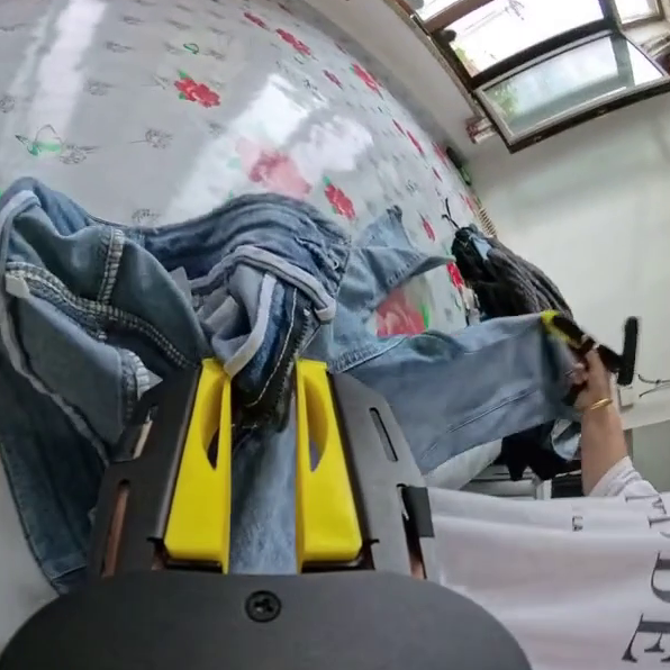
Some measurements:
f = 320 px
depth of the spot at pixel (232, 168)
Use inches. 13.7 in
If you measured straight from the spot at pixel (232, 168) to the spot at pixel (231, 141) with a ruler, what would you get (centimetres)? 5.7 cm
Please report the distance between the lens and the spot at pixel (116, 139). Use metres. 0.235 m
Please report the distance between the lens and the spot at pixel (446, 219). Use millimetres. 1083 mm
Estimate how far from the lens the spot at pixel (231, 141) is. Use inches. 14.4 in
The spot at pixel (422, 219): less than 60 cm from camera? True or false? false
